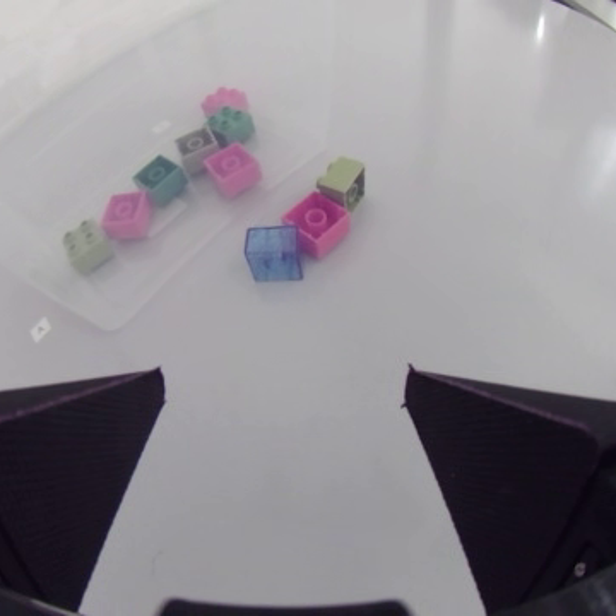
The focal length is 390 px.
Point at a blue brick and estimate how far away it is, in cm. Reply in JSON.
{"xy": [272, 252], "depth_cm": 22.6}
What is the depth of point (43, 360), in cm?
24.1
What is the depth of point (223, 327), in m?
0.24
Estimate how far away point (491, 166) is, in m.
0.28
